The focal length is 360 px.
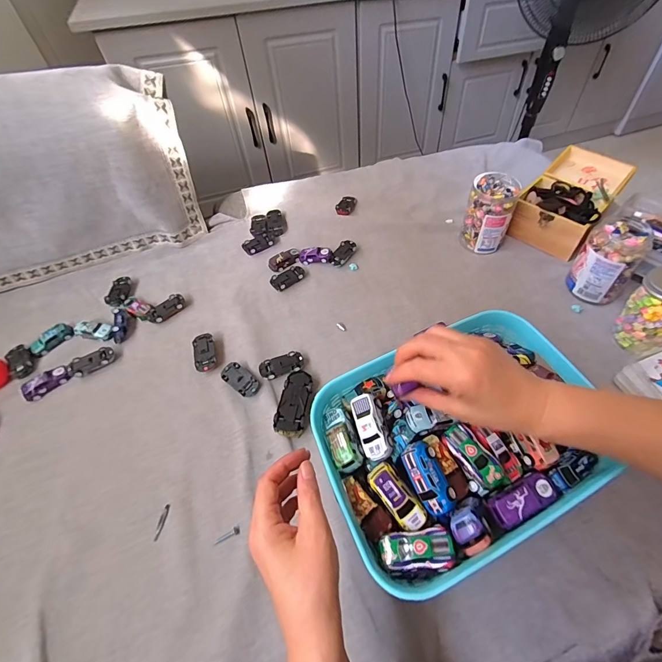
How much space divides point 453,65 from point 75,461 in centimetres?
157.0

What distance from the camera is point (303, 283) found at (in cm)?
67.2

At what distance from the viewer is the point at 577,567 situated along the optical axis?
400mm

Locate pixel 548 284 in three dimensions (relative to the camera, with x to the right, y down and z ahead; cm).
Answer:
(39.4, -8.6, 61.6)

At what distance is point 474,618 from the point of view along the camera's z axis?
15.42 inches

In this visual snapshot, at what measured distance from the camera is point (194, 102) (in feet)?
3.596

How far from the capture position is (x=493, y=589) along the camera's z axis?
15.73 inches

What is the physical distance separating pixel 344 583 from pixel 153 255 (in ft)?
2.236

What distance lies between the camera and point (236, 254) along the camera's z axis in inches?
28.67

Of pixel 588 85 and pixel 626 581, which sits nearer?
pixel 626 581

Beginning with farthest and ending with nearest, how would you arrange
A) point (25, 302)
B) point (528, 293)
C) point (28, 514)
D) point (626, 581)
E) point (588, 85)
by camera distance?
1. point (588, 85)
2. point (25, 302)
3. point (528, 293)
4. point (28, 514)
5. point (626, 581)

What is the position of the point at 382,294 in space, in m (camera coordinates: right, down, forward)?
(0.095, -0.069, 0.639)

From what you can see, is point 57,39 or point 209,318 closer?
point 209,318

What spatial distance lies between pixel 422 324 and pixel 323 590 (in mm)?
397

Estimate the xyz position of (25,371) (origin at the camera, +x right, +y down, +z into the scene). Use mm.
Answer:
(-485, 59, 628)

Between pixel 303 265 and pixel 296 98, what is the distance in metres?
0.839

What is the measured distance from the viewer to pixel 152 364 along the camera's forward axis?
23.79 inches

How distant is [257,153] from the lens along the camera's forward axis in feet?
4.181

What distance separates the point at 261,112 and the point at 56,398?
40.81 inches

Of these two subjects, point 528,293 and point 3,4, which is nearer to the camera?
point 528,293

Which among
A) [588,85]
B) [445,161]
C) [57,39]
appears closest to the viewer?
[445,161]

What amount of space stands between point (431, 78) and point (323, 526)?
4.885 ft

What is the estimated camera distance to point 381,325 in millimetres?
602
